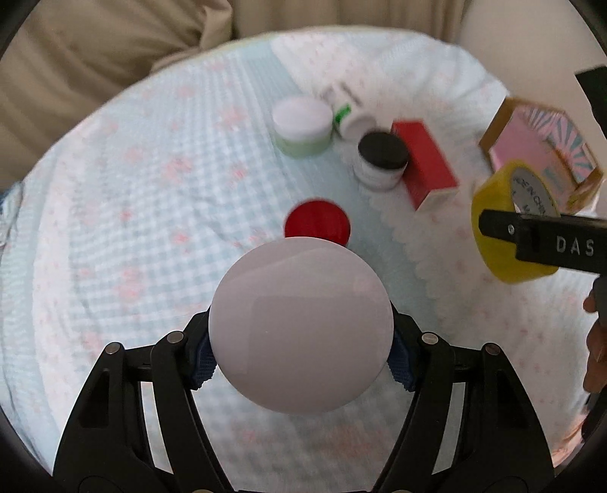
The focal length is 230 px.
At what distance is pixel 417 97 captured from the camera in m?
0.308

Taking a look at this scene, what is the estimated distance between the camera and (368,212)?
229 millimetres

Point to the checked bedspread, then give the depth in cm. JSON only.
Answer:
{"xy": [152, 190], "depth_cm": 24.7}

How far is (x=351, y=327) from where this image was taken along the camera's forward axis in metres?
0.073

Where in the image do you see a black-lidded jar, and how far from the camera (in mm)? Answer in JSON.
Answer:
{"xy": [381, 159], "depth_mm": 210}

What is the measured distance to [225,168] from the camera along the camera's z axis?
25.5cm

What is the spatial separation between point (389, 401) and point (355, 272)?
0.521 ft

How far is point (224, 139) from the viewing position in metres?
0.276

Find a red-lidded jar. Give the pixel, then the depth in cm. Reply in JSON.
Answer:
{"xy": [316, 226], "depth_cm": 18.4}

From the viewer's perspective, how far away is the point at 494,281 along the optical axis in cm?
19.0

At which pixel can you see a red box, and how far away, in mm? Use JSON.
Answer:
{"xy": [424, 167], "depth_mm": 210}

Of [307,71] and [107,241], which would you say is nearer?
[107,241]

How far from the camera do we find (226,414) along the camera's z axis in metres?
0.149

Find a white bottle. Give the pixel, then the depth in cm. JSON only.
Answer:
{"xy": [349, 110], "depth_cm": 23.9}

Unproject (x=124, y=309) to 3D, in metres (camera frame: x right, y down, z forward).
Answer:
(-0.194, 0.082, 0.187)

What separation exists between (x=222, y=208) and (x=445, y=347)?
22.7 centimetres

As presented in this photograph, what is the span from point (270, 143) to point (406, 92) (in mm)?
253

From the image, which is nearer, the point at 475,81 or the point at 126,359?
the point at 126,359

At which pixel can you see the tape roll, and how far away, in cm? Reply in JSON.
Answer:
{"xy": [492, 195], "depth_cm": 12.0}

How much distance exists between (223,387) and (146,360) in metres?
0.132

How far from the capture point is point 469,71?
0.368 metres

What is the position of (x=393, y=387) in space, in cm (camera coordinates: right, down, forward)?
(7.6, 13.2, 15.7)

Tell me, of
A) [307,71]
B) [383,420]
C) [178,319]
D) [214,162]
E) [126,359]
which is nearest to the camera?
[126,359]
